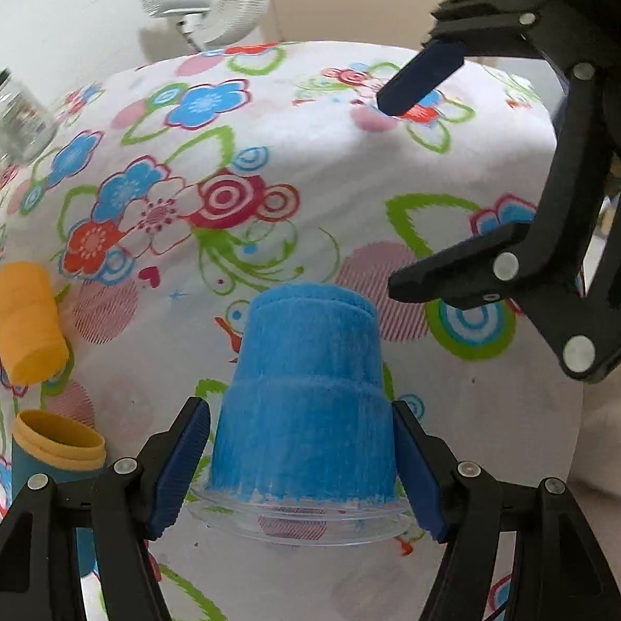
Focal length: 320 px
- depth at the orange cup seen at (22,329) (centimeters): 15.7
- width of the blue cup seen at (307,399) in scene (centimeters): 5.1
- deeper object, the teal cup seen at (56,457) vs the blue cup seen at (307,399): teal cup
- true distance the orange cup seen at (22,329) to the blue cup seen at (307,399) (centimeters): 19.7
